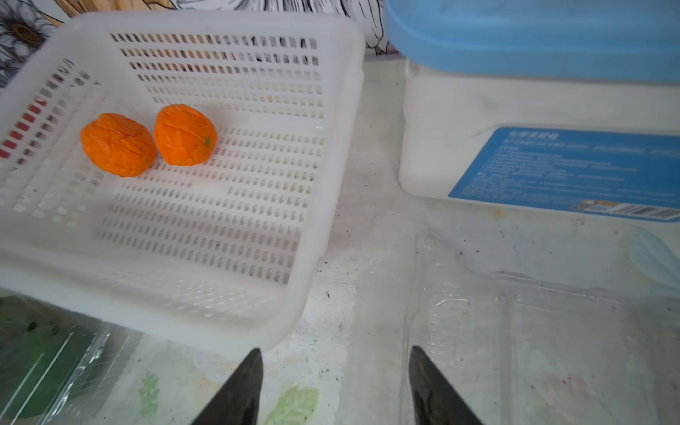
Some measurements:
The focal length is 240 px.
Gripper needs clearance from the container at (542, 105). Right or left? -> Left
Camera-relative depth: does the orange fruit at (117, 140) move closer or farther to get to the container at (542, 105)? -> Closer
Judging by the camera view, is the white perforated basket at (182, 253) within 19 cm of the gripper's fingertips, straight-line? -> No
